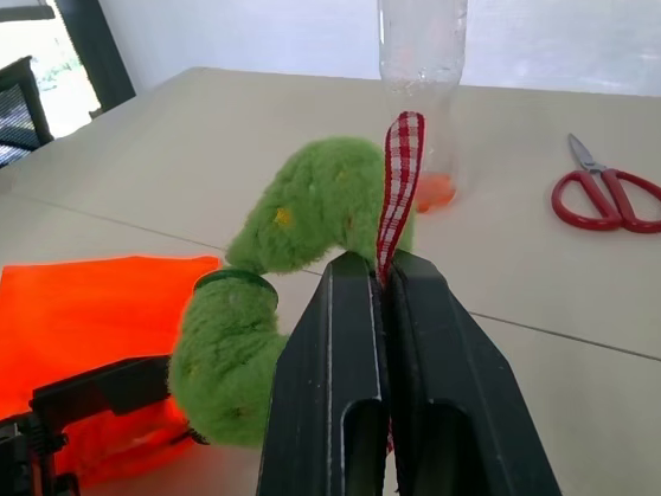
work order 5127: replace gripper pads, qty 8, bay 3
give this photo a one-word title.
grasping
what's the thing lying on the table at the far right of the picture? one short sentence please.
it's a pair of scissors with red handles.
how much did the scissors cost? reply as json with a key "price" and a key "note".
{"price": null, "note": "can't tell the price from a photo"}
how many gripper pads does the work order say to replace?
8 gripper pads
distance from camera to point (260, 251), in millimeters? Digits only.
120
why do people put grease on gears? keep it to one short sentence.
grease cuts down friction and wear where the gear teeth rub together.
